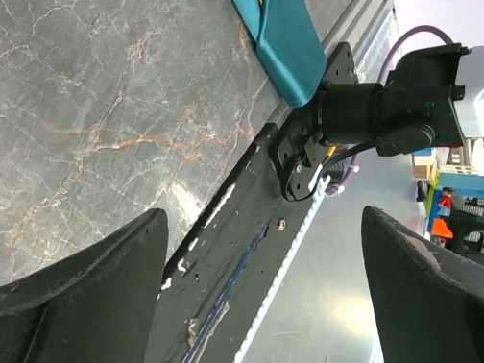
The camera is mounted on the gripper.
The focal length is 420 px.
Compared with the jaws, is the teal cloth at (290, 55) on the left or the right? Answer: Right.
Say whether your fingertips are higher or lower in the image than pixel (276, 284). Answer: Higher.
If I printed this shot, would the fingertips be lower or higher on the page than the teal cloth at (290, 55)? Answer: Lower.
